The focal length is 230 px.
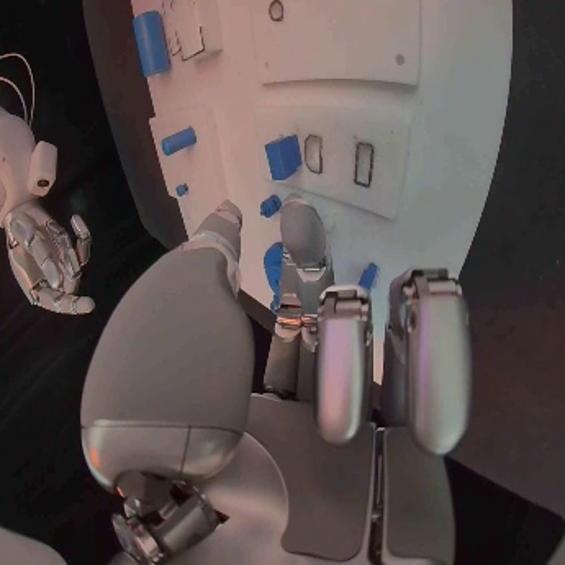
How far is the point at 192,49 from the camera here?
140 mm

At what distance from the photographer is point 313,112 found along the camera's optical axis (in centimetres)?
13.0

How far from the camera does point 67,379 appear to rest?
63.5 centimetres

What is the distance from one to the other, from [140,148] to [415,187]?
0.485 metres

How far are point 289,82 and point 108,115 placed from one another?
60.2 cm

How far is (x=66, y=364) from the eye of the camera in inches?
26.83

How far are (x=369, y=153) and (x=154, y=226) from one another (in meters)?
0.588

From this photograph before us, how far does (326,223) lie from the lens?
178 millimetres

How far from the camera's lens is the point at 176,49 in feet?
0.511

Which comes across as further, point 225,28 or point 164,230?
point 164,230

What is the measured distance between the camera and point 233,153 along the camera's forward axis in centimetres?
20.4

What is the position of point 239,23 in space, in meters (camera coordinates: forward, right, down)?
(0.125, -0.029, -0.164)

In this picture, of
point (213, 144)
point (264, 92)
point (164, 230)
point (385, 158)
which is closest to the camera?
point (385, 158)

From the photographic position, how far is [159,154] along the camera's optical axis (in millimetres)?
282

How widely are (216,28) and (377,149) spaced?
0.511 feet

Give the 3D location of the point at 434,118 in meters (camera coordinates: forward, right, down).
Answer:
(0.091, 0.084, -0.068)

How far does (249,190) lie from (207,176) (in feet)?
0.196

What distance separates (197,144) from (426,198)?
0.224 meters

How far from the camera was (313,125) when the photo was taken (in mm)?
134

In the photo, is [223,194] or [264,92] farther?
[223,194]

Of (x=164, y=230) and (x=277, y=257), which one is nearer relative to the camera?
(x=277, y=257)

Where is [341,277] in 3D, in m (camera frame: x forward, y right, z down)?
(0.196, 0.053, -0.003)

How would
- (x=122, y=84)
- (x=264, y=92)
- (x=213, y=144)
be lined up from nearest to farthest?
1. (x=264, y=92)
2. (x=213, y=144)
3. (x=122, y=84)
